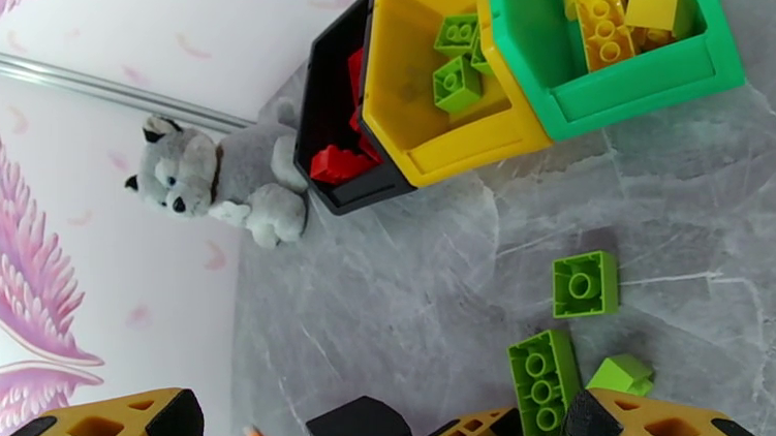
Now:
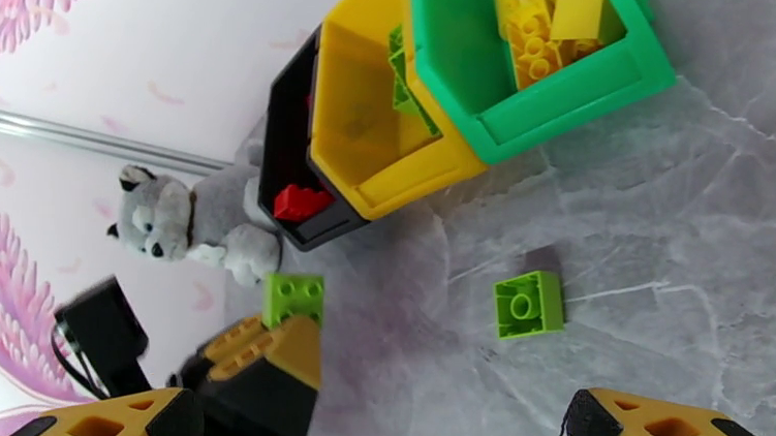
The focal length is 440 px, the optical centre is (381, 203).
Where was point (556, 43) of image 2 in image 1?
[629, 29]
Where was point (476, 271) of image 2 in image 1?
[528, 247]
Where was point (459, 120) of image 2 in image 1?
[531, 92]
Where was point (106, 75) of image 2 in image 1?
[133, 25]
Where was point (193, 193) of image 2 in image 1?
[220, 149]
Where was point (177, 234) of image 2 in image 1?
[201, 189]
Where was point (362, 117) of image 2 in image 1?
[414, 81]
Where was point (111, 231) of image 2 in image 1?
[129, 184]
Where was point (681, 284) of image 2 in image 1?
[733, 276]
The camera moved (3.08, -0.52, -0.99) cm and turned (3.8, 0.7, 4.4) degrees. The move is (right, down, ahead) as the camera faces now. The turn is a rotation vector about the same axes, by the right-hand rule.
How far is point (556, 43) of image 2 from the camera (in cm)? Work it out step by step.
In image 1: (629, 29)
Lens distortion: too large to triangulate
Depth ≈ 21.5 cm
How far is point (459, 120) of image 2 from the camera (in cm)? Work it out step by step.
In image 1: (531, 92)
Lens distortion: too large to triangulate
Depth ≈ 23.1 cm
